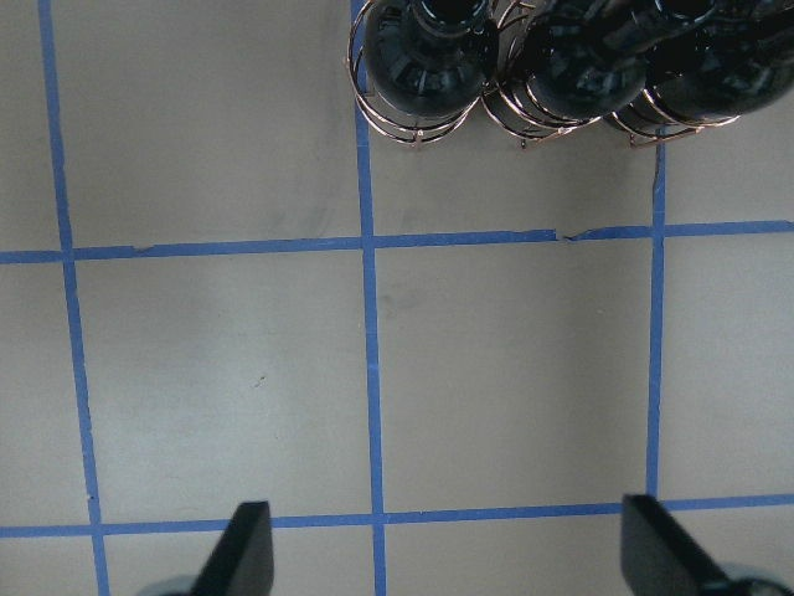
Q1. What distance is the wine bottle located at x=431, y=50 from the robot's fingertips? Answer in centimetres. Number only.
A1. 19.7

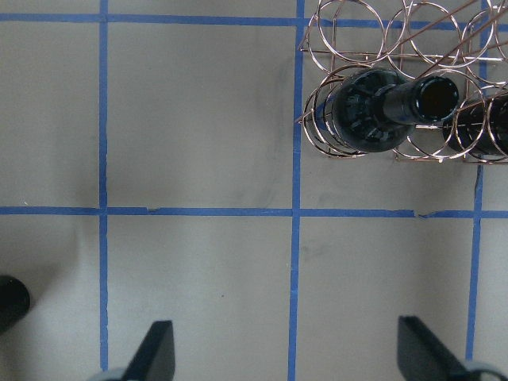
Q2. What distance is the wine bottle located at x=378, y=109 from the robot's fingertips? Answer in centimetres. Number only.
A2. 18.0

